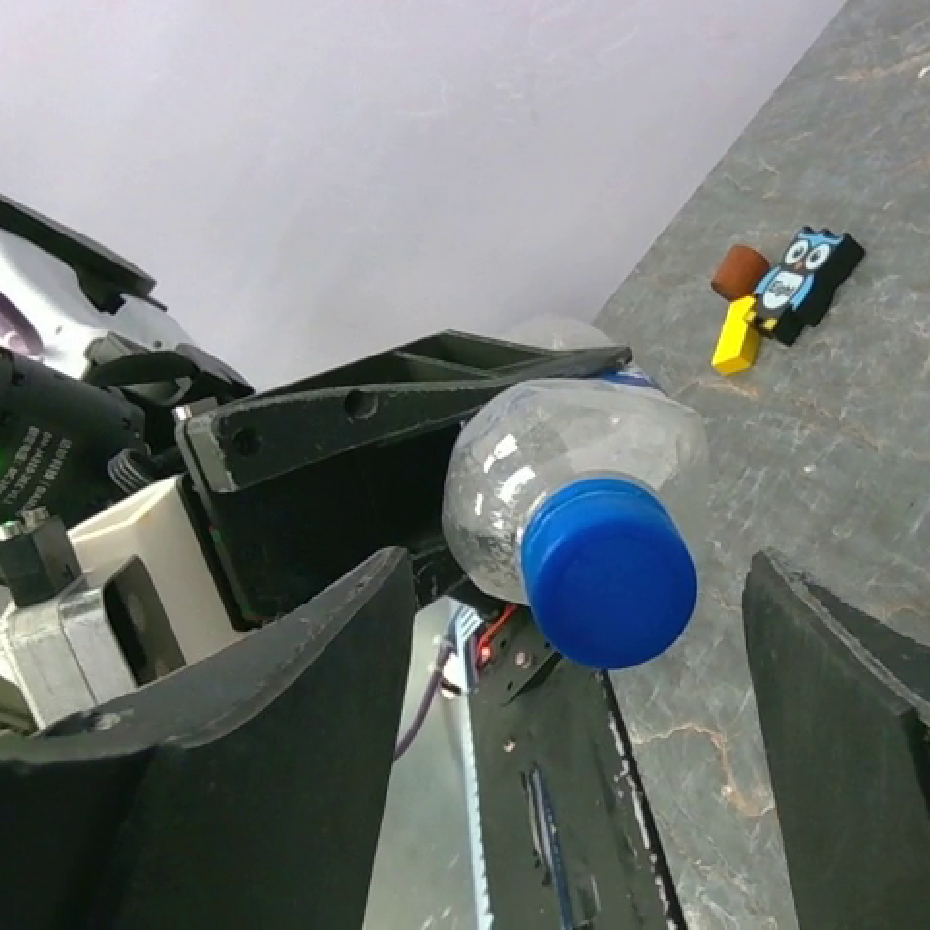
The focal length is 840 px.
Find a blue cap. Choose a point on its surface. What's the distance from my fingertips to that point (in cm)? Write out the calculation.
Where the fingertips would meet: at (577, 562), depth ≈ 15.0 cm
Blue cap: at (611, 580), depth ≈ 14.4 cm
Forward = object depth − fingertip depth = 14.4 − 15.0 = -0.6 cm
Right of the fingertips ≈ 0.6 cm
Down from the fingertips ≈ 0.2 cm
Total distance = √(forward² + right² + down²) = √((-0.6)² + 0.6² + 0.2²) = 0.9 cm
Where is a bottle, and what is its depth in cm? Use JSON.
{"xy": [558, 421], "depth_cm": 18.8}
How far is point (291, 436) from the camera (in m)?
0.23
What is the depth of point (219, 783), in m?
0.07
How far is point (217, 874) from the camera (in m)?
0.07
